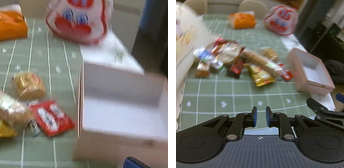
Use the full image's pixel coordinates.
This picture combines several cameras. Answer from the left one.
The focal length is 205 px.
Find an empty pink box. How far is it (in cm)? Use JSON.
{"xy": [131, 144], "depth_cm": 28.0}
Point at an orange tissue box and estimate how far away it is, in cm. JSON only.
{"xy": [2, 27], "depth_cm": 56.6}
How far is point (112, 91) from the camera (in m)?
0.441
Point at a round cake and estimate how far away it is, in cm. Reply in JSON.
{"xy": [29, 85], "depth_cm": 38.7}
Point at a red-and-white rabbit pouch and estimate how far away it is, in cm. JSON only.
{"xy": [80, 13], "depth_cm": 57.5}
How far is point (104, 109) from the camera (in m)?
0.410
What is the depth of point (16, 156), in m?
0.303
